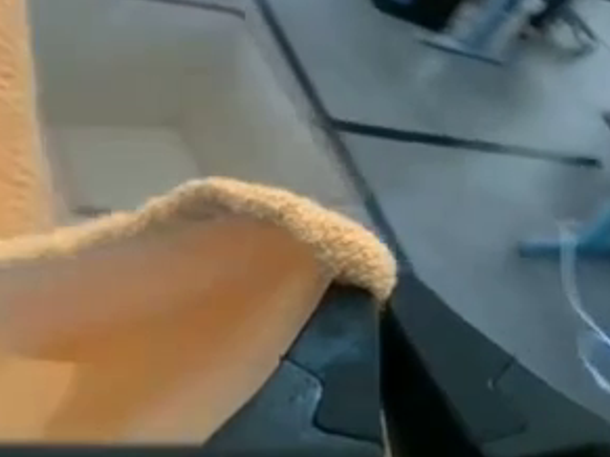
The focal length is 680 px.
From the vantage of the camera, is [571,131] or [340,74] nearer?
[340,74]

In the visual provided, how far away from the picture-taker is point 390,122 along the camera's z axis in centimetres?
289.6

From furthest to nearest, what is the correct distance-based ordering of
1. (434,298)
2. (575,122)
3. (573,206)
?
(575,122)
(573,206)
(434,298)

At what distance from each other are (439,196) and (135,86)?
2063 millimetres

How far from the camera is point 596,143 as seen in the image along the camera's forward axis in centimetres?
387.4

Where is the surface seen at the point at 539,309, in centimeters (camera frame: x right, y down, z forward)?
(87.0, 29.7, 251.9)

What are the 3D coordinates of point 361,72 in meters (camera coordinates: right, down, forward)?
(0.260, -0.713, 3.076)

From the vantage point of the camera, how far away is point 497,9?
12.312 ft

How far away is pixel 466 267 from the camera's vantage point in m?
2.473

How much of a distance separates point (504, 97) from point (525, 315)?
1.637 metres

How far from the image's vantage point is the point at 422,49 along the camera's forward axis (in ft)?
11.764

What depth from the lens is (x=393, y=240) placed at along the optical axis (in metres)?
2.368

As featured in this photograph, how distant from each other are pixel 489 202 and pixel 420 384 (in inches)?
114.12

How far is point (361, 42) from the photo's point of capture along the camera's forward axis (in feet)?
10.742

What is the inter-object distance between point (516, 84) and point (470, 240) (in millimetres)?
1660

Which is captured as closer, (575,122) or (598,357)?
(598,357)

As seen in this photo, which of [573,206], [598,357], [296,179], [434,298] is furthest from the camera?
[573,206]

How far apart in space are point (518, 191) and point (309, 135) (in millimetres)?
2553

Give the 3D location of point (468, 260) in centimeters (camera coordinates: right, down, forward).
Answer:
(60.1, 11.7, 250.0)

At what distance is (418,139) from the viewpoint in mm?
2927

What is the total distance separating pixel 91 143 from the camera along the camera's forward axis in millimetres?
783

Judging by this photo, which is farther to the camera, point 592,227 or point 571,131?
point 571,131
